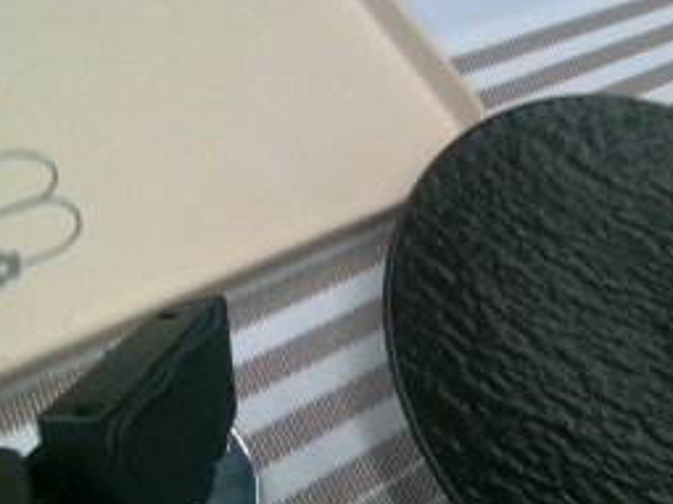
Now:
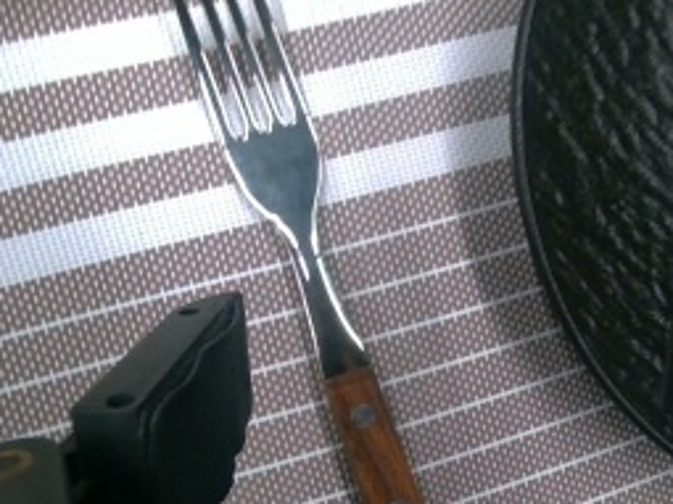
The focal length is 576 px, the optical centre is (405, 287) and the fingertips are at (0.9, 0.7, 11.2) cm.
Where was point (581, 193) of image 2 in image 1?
[473, 436]
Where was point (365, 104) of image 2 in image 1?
[284, 415]
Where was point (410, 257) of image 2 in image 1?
out of view
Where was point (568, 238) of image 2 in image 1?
[475, 476]
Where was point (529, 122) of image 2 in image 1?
[412, 394]
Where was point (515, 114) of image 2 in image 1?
[400, 391]
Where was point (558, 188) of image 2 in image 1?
[452, 438]
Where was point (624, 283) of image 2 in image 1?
[535, 500]
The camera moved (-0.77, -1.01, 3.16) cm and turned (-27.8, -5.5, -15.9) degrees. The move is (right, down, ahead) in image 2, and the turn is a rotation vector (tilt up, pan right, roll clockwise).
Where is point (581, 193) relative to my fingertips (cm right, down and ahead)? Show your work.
Match in image 1: (473, 436)
Lens distortion: small
Without the rotation = (473, 436) rotated by (27.8, 5.5, 15.9) degrees = (524, 176)
Shift in x = 524 - 581 = -57 px
Pixels from centre = 524 - 405 = 119 px
Depth = (focal length * move right - pixels from centre * move ahead) / shift = (576 * (-0.77) - 119 * 3.16) / (-57) = (-443.52 - 376.04) / (-57) = -819.56 / (-57) = 14.4 cm
Right of the camera = (x - centre x) * depth / focal length = (581 - 405) * 14.4 / 576 = 4.4 cm
Down from the camera = (y - centre y) * depth / focal length = (193 - 287) * 14.4 / 576 = -2.4 cm
From the fingertips = (right, down, depth) - fingertips = (4.4, -2.4, 14.4) - (0.9, 0.7, 11.2) = (3.5, -3.1, 3.2) cm
Between the fingers? no
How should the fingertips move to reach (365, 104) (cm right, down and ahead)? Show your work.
Match in image 1: (284, 415)
Lens distortion: small
Without the rotation = (284, 415) rotated by (27.8, 5.5, 15.9) degrees = (348, 102)
Shift in x = 348 - 365 = -17 px
Pixels from centre = 348 - 405 = -57 px
Depth = (focal length * move right - pixels from centre * move ahead) / shift = (576 * (-0.77) - (-57) * 3.16) / (-17) = (-443.52 - (-180.12)) / (-17) = -263.4 / (-17) = 15.5 cm
Right of the camera = (x - centre x) * depth / focal length = (365 - 405) * 15.5 / 576 = -1.1 cm
Down from the camera = (y - centre y) * depth / focal length = (104 - 287) * 15.5 / 576 = -4.9 cm
From the fingertips = (right, down, depth) - fingertips = (-1.1, -4.9, 15.5) - (0.9, 0.7, 11.2) = (-2.0, -5.6, 4.3) cm
Between the fingers? no
